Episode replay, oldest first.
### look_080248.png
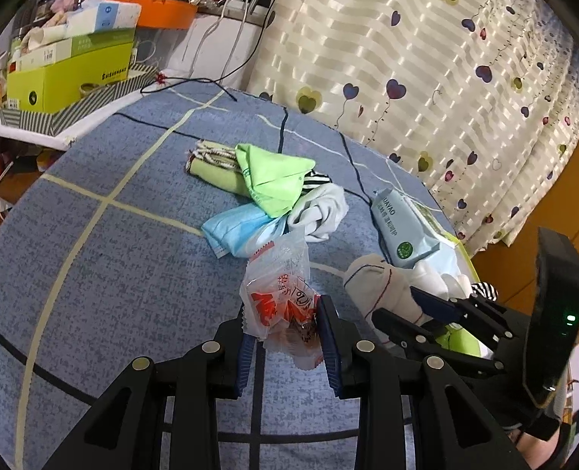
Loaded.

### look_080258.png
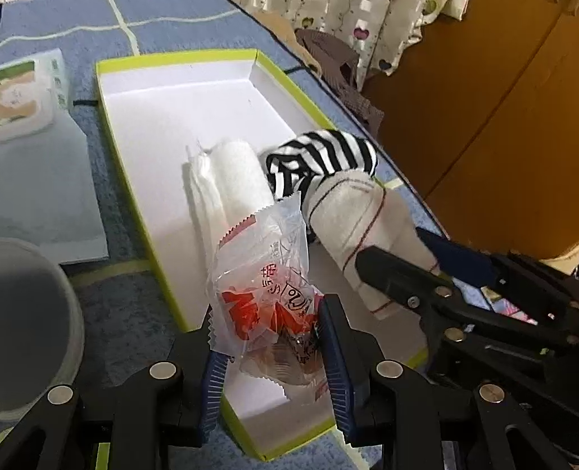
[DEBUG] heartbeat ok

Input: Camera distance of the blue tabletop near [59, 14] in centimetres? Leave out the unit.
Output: 29.6
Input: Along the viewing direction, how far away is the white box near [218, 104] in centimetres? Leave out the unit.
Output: 27.6
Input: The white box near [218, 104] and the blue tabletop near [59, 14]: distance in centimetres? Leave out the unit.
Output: 28.1
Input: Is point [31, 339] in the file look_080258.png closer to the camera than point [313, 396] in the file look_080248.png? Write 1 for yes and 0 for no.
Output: 1
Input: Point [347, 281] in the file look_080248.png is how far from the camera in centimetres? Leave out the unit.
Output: 20.5
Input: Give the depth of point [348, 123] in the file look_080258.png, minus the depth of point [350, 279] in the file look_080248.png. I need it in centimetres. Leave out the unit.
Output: 10.0
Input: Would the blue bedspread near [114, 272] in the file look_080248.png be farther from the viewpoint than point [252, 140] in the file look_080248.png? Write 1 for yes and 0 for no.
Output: 0
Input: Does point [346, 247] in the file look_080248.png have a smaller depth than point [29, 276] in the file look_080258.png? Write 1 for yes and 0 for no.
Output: 0
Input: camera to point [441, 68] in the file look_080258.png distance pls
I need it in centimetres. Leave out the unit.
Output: 81.6
